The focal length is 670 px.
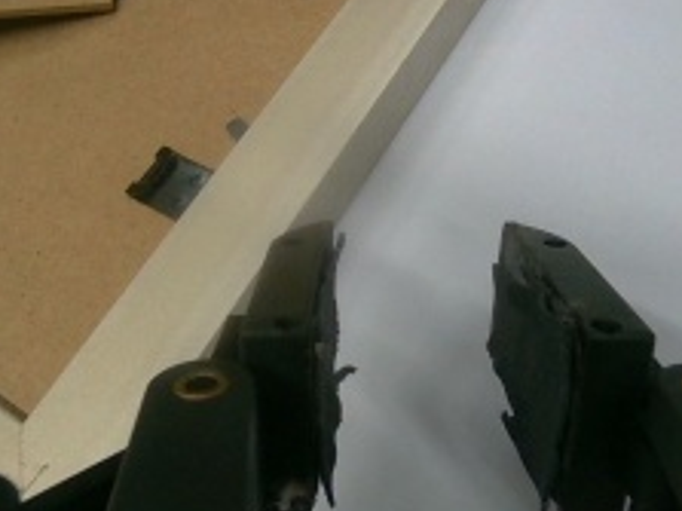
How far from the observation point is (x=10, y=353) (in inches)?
4.90

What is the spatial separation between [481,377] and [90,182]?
0.097 metres

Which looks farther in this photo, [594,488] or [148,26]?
[148,26]

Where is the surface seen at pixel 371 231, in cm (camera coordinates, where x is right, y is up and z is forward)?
(0.7, 0.6, 15.4)

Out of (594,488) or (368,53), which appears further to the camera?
(368,53)

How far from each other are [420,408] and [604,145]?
76 mm

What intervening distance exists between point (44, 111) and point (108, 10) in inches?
1.40

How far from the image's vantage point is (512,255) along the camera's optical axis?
0.096 metres

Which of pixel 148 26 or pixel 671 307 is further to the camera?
pixel 148 26

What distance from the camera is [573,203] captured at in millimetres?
149

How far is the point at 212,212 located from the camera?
0.128 m

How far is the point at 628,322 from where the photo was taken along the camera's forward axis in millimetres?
73

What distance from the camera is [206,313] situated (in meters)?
0.110

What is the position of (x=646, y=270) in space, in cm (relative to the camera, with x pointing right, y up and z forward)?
(6.4, -0.3, 13.9)

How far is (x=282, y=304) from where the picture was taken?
0.079 m

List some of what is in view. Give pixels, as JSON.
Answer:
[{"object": "metal hanger clip", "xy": [169, 182]}]

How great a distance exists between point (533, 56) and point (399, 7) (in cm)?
3.8

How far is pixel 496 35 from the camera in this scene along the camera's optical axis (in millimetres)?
176
